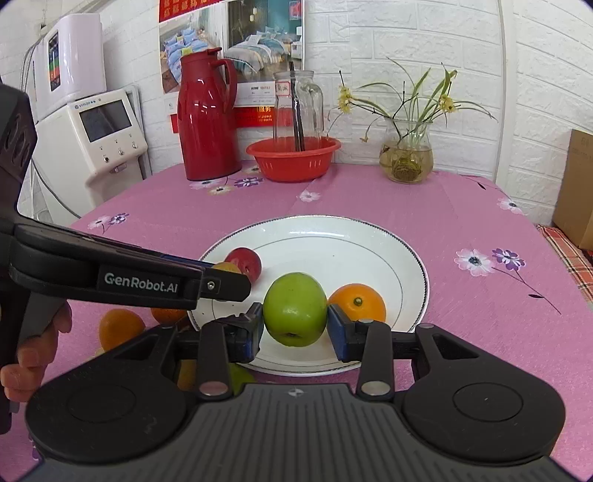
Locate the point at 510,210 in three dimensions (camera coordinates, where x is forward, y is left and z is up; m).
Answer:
(0.367, -0.367, 0.052)

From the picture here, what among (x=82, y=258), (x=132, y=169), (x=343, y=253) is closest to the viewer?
(x=82, y=258)

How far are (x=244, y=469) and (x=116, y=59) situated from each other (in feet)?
3.279

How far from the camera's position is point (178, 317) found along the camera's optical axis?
0.200m

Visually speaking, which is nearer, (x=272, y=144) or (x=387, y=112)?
(x=387, y=112)

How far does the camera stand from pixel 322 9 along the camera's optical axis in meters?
0.430

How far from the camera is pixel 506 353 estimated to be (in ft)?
0.524

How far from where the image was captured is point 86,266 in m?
0.072

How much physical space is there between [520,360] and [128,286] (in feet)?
0.856

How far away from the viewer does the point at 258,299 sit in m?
0.238

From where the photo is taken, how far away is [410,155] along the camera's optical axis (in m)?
0.452

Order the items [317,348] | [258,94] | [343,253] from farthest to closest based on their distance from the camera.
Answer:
[258,94], [343,253], [317,348]

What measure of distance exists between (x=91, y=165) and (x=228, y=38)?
17.84 inches

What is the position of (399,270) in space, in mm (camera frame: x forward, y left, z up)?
(239, -94, -27)

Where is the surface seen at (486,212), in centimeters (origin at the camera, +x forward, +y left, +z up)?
(36.3, -30.2, 4.5)

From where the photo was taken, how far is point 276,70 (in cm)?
51.6

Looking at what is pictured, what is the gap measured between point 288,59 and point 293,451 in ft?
2.034

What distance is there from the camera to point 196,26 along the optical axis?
490 mm

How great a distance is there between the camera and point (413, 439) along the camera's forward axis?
39 mm

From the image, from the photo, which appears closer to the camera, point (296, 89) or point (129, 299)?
point (129, 299)

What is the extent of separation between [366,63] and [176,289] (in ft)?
1.872

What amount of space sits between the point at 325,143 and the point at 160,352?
51.8 cm

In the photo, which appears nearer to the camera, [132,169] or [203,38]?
[203,38]
